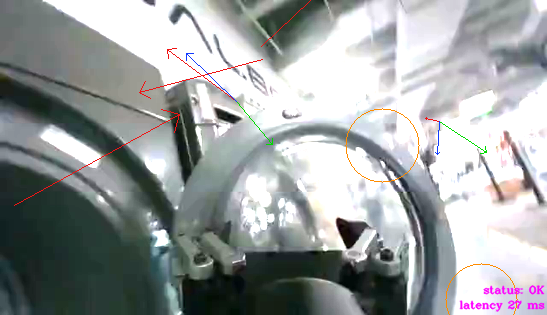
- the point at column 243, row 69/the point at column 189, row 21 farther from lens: The point at column 243, row 69
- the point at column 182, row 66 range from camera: 2.5 m
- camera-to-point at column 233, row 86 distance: 3.4 m
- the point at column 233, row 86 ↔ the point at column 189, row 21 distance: 0.8 m
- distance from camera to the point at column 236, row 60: 3.8 m
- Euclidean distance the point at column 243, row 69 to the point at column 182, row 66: 1.6 m
